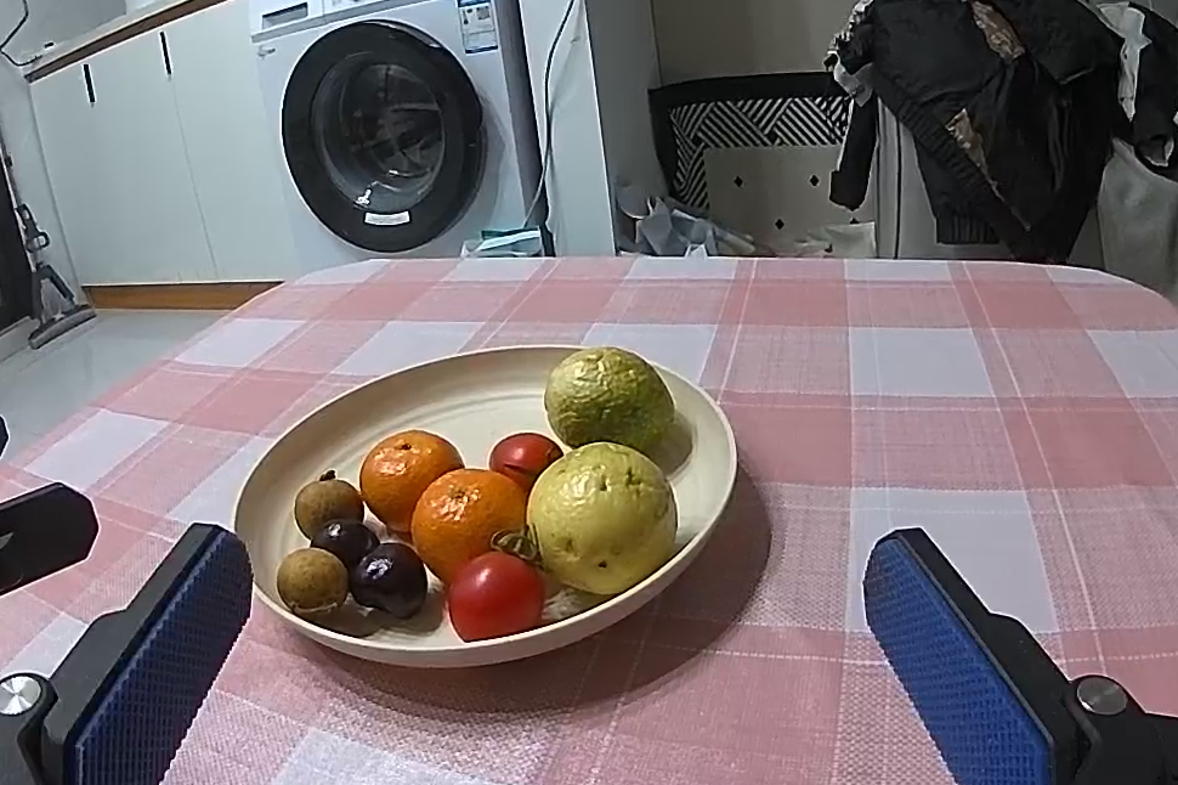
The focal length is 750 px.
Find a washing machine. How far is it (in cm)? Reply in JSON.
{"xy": [391, 63], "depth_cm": 141.0}
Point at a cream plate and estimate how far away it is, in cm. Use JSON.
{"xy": [473, 399], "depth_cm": 37.0}
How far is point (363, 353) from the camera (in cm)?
46.1
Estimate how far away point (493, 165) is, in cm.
143.3
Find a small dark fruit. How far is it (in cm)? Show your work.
Location: (391, 580)
Edges: (359, 563), (427, 596)
Span in pixels = √((427 − 359)² + (596 − 563)²) = 76 px
Physical span ≈ 2.5 cm
Distance = focal length × physical span ÷ span in pixels = 750 × 2.5 ÷ 76 = 24.7 cm
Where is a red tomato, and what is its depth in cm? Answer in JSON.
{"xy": [493, 596], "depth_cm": 21.2}
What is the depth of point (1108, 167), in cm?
89.3
